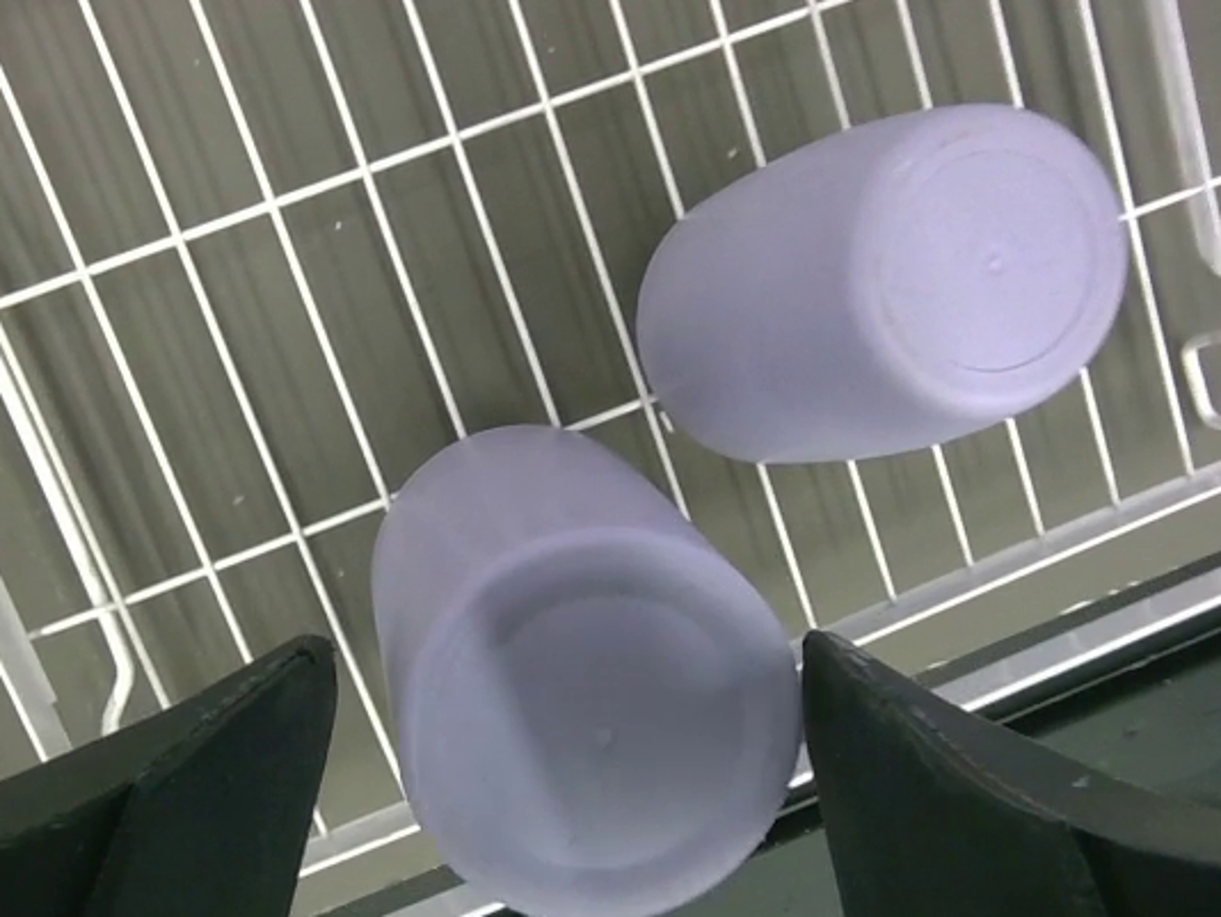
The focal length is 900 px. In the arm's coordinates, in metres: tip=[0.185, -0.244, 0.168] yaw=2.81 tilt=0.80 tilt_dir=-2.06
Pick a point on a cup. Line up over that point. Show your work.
Cup: pixel (595, 689)
Spot straight below the gripper: (563, 656)
Offset right in the image: about 0.001 m
Offset up in the image: about -0.001 m
Image right, in the arm's axes = (cos(yaw), sin(yaw)) = (cos(2.81), sin(2.81)) = (-0.946, 0.326)
Image up, in the arm's axes = (-sin(yaw), cos(yaw)) = (-0.326, -0.946)
Move = offset right * image right + offset up * image up = 0.001 * (-0.946, 0.326) + (-0.001) * (-0.326, -0.946) = (-0.001, 0.001) m
Goal = tip + move = (0.185, -0.244) + (-0.001, 0.001) = (0.184, -0.243) m
Length of the move = sqrt((-0.001)^2 + 0.001^2) = 0.001 m
Lined up to begin with (within 0.02 m)? 0.001 < 0.02, so yes
